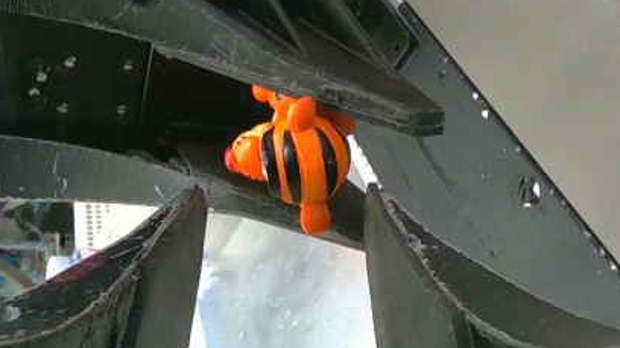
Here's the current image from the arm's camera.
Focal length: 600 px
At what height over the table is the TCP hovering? 248 millimeters
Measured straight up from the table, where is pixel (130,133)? 273 millimeters
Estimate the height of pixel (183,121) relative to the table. 255 millimeters
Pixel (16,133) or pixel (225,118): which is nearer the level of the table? pixel (225,118)
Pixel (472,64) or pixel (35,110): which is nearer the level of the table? pixel (472,64)
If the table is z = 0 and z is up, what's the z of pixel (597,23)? 0 millimeters
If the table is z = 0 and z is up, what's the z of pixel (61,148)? 294 millimeters
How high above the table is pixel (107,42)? 286 millimeters
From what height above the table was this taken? 326 millimeters
